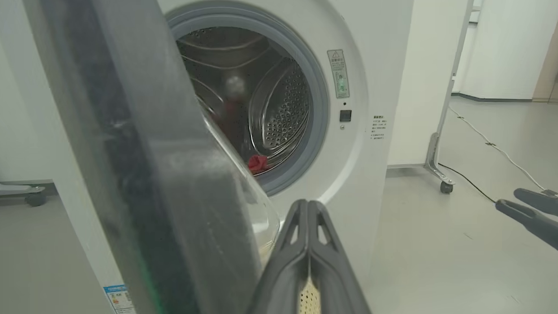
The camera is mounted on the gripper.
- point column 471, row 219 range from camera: 101.6 centimetres
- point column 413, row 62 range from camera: 99.2 centimetres
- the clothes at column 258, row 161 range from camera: 56.7 centimetres
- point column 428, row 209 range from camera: 105.6 centimetres
